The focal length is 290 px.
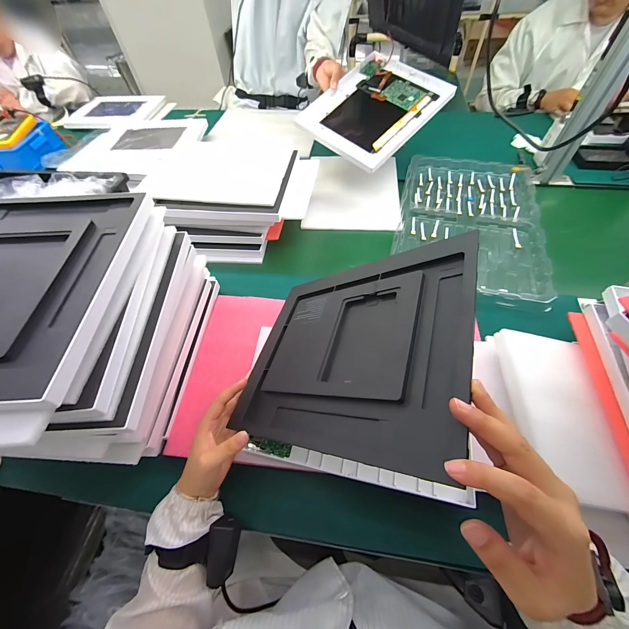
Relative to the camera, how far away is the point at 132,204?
0.39m

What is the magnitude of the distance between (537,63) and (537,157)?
0.50 m

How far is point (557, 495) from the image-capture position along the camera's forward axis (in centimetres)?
18.1

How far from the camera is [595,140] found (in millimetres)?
832

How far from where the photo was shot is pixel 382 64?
746 mm

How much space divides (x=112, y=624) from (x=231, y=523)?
0.15m

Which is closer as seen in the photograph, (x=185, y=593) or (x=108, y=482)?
(x=185, y=593)

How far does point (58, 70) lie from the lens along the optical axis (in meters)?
1.07

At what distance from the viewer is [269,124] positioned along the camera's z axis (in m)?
1.03

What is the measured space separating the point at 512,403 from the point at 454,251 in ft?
0.81

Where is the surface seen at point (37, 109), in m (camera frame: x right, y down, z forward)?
(-1.013, -0.752, 1.063)

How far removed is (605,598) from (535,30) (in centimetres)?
147.5

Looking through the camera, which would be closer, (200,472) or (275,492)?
(200,472)

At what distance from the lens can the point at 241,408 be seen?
38.9 centimetres

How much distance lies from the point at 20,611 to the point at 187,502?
112.6cm

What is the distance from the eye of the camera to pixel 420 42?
0.68m

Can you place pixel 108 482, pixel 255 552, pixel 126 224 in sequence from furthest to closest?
pixel 255 552
pixel 108 482
pixel 126 224

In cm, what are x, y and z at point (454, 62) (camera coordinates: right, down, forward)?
(63.4, -114.0, 131.4)

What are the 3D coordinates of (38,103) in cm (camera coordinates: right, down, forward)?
(-100.9, -77.4, 106.3)

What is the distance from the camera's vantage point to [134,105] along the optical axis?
1133mm

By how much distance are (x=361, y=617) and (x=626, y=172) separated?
1.04 metres

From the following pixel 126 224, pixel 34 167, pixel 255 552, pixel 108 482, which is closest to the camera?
pixel 126 224
